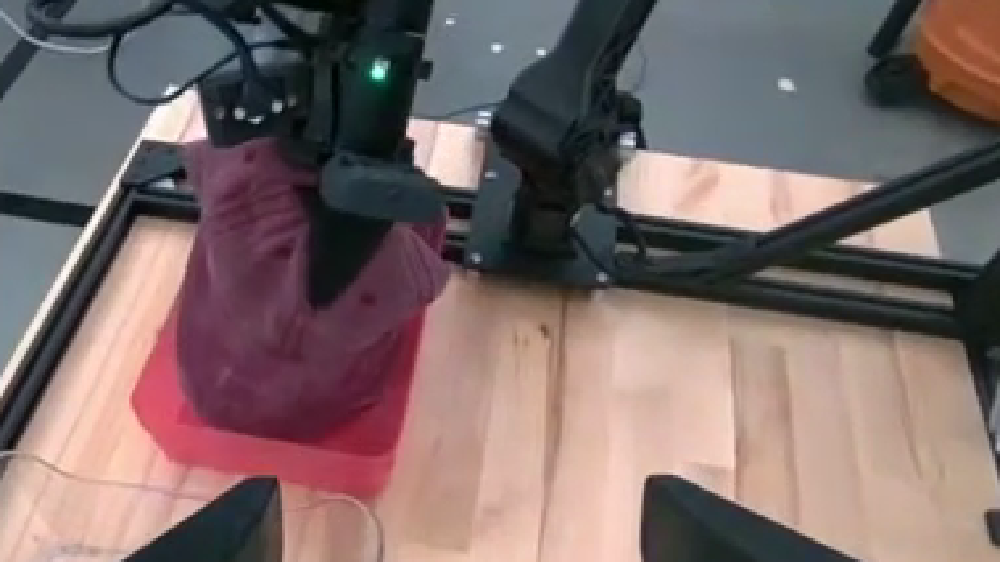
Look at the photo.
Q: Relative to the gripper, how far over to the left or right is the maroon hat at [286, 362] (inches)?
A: 3.1 in left, roughly.
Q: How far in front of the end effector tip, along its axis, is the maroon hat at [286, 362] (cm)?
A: Approx. 42.3 cm.
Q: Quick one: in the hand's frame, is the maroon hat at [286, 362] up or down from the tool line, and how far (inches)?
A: Go 5.0 in down.
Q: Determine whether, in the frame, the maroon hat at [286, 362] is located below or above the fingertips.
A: In the frame, the maroon hat at [286, 362] is above the fingertips.
